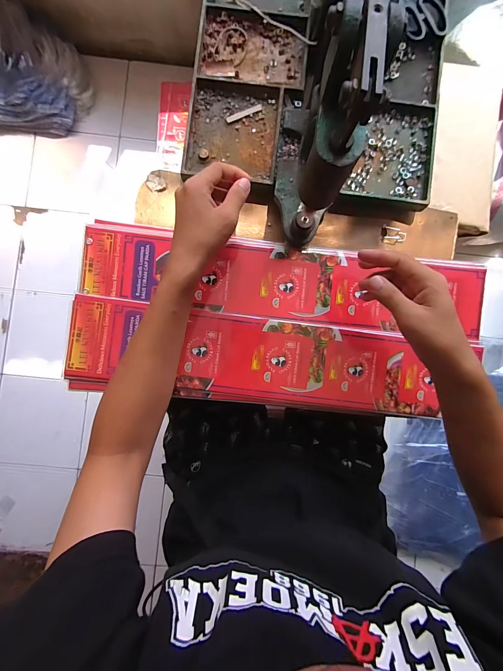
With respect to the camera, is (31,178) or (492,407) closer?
(492,407)

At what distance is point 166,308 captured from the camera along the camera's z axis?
1.094ft

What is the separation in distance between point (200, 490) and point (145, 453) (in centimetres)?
15.8

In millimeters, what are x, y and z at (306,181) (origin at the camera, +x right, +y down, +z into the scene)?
(55, -154, 297)

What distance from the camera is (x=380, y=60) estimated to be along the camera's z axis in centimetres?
18.5

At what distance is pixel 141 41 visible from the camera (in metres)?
1.16

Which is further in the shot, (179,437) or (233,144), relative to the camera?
(179,437)

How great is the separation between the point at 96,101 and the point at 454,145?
1.36 m

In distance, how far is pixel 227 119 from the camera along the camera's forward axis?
43.4 centimetres

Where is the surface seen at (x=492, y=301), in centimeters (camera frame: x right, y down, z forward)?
(101.0, -14.3, 124.7)

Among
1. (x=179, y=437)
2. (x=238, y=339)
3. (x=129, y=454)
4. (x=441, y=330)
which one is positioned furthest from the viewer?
(x=179, y=437)

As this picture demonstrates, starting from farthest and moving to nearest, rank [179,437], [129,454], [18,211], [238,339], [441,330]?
[18,211], [179,437], [238,339], [129,454], [441,330]

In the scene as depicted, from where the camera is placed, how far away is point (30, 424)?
1190 mm

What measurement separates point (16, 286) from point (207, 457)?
1.17 m

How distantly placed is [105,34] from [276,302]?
1.49 meters

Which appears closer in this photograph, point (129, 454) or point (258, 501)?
point (129, 454)

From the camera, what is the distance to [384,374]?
42.6 cm

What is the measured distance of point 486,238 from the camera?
1.13 metres

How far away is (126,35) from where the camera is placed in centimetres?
116.1

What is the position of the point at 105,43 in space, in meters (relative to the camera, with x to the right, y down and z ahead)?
(-0.592, -1.186, 1.209)

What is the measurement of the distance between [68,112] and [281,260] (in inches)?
51.42

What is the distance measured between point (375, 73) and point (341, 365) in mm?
319

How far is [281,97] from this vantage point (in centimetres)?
42.5
